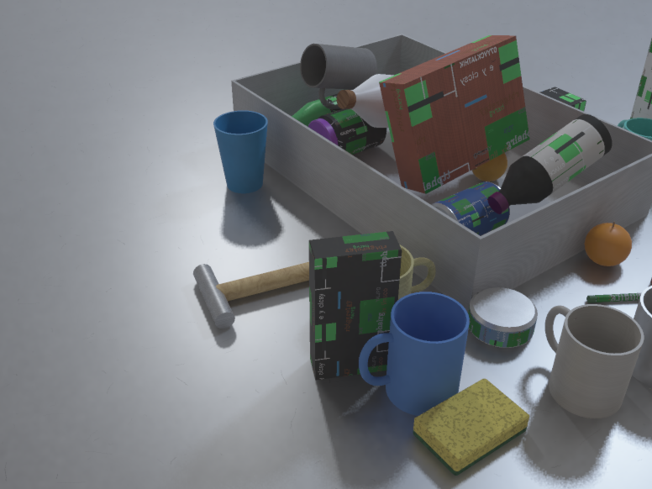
**the depth at the pencil seen at (x=613, y=297)? In cm, please. Use a full sentence.**
The depth of the pencil seen at (x=613, y=297) is 99.4 centimetres.

**the depth at the cup seen at (x=242, y=149)? In cm, please. Use a full sentence.**
The depth of the cup seen at (x=242, y=149) is 116.1 centimetres.

**the depth at the can seen at (x=502, y=318)? In cm, please. Use a full sentence.**
The depth of the can seen at (x=502, y=318) is 91.9 centimetres.

**the depth at the box seen at (x=351, y=300)? In cm, please. Use a full sentence.**
The depth of the box seen at (x=351, y=300) is 81.6 centimetres.

**the depth at the spot at (x=296, y=35)? In cm, please. Use a full sentence.**
The depth of the spot at (x=296, y=35) is 182.2 centimetres.

